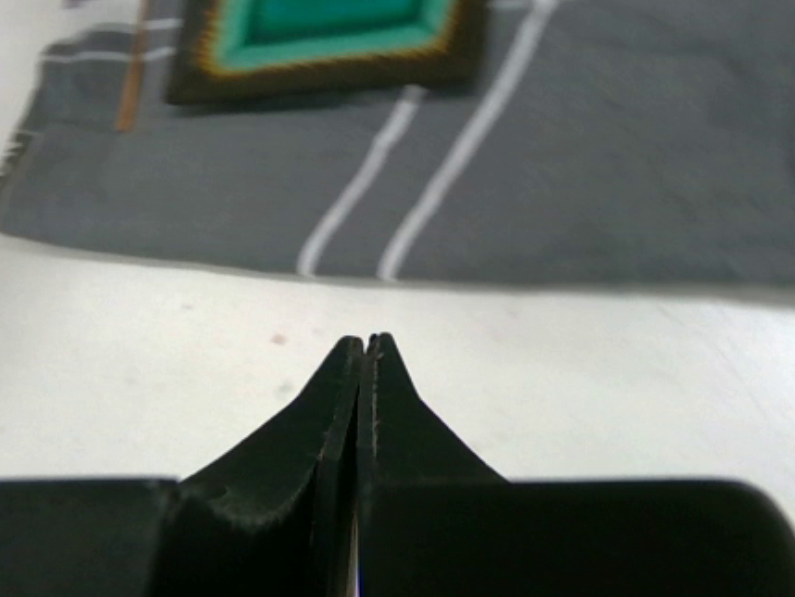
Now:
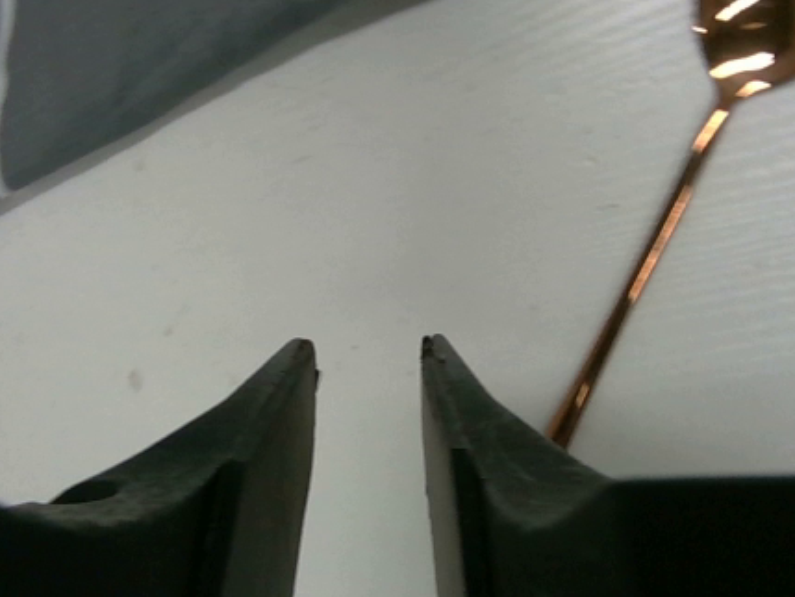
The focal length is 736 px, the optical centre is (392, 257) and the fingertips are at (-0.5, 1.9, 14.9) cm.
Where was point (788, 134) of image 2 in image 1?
out of view
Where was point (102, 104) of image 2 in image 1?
[518, 259]
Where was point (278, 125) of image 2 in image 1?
[653, 340]
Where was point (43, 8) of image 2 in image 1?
[497, 167]
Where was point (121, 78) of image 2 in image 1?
[545, 249]
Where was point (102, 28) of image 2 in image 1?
[545, 207]
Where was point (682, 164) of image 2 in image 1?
out of view
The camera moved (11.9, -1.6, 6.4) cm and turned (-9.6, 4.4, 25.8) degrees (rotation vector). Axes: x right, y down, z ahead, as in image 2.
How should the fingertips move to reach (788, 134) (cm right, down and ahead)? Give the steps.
Same point in image 1: out of view, so can't triangulate
Depth ≈ 18.8 cm
Right of the camera = (x - centre x) * depth / focal length = (788 - 392) * 18.8 / 736 = 10.1 cm
Down from the camera = (y - centre y) * depth / focal length = (134 - 257) * 18.8 / 736 = -3.1 cm
Offset = (right, down, depth) - fingertips = (10.1, -3.1, 18.8) - (-0.5, 1.9, 14.9) = (10.6, -5.0, 3.9) cm
Between the fingers? no
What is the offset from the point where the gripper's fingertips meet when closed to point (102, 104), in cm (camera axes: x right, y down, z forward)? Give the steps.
Same point in image 1: (518, 259)
Lens distortion: small
Without the rotation = (518, 259) rotated by (9.6, -4.4, -25.8) degrees = (425, 96)
Parallax in x = 425 - 102 = 323 px
Pixels from centre = 425 - 392 = 33 px
Depth = (focal length * move right - pixels from centre * move ahead) / parallax = (736 * 11.9 - 33 * 6.4) / 323 = (8758.4 - 211.2) / 323 = 8547.2 / 323 = 26.5 cm
Right of the camera = (x - centre x) * depth / focal length = (102 - 392) * 26.5 / 736 = -10.4 cm
Down from the camera = (y - centre y) * depth / focal length = (104 - 257) * 26.5 / 736 = -5.5 cm
Offset = (right, down, depth) - fingertips = (-10.4, -5.5, 26.5) - (-0.5, 1.9, 14.9) = (-9.9, -7.4, 11.6) cm
Between the fingers? no
